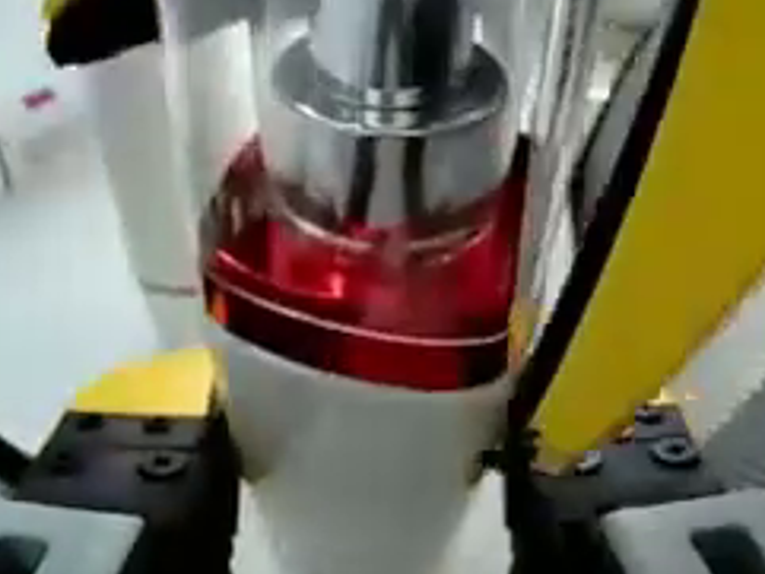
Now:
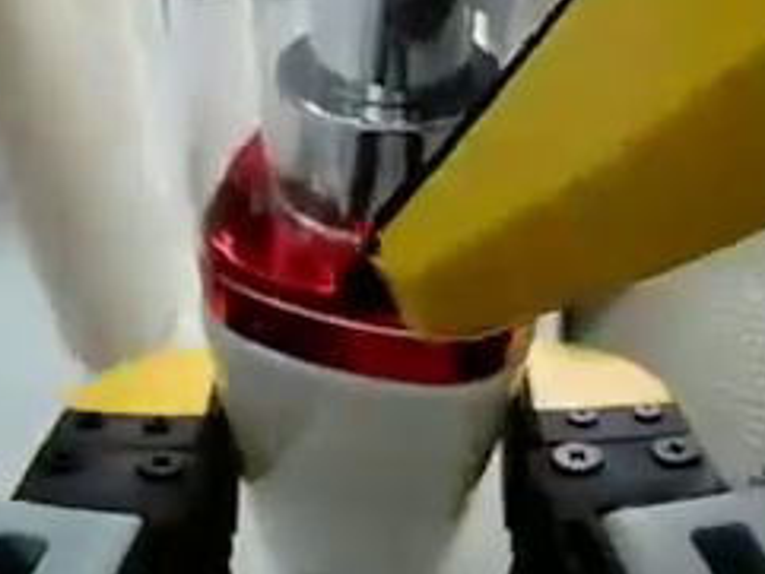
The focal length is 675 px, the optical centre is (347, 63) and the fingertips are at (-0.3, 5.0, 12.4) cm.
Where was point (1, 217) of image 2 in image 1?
[45, 183]
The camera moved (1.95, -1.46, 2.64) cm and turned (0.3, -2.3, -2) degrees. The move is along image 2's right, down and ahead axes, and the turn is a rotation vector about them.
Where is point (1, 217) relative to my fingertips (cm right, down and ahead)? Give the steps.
Same point in image 1: (45, 183)
Lens distortion: too large to triangulate
Depth by eye ≈ 24.7 cm
Right of the camera ≈ -14.3 cm
Down from the camera ≈ 6.4 cm
Offset = (right, down, depth) - fingertips = (-14.3, 6.4, 24.7) - (-0.3, 5.0, 12.4) = (-14.0, 1.4, 12.3) cm
Between the fingers? no
